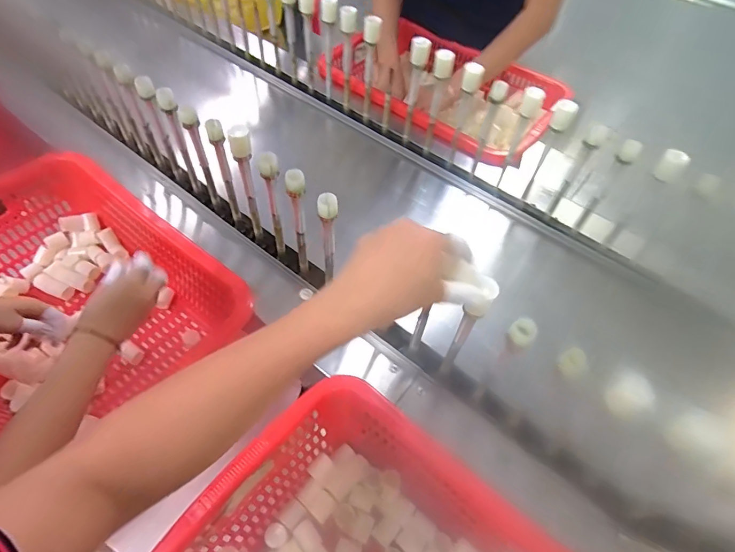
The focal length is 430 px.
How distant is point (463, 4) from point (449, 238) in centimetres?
78.8

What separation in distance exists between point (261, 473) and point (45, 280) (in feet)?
2.09

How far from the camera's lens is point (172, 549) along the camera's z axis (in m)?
0.45

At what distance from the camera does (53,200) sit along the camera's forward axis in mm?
835

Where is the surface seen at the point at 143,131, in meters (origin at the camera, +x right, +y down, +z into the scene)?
(-0.389, -0.250, 0.741)

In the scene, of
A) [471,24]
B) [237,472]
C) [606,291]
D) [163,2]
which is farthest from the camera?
[163,2]

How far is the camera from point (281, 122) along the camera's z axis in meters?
1.04

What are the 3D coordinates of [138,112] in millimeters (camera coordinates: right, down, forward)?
(-372, -266, 694)

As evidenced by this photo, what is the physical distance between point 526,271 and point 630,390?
0.853ft

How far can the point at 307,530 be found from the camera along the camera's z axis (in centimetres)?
58.6

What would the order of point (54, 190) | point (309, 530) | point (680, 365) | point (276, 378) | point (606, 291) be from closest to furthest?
1. point (276, 378)
2. point (309, 530)
3. point (680, 365)
4. point (606, 291)
5. point (54, 190)

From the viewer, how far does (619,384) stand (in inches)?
28.53

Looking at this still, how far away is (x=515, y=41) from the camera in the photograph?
34.54 inches

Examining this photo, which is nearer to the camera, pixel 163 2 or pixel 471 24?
pixel 471 24

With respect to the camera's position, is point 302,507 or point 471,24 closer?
point 302,507

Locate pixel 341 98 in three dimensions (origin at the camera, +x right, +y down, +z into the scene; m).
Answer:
(-0.055, -0.368, 0.883)

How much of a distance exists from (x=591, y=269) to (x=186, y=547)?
2.351 feet

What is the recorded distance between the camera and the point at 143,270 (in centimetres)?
54.3

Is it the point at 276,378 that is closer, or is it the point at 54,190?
the point at 276,378

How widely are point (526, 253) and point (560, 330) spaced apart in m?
0.16

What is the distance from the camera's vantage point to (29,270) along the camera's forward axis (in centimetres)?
84.0

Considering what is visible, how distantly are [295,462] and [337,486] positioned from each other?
79 mm

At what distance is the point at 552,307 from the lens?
0.80 meters
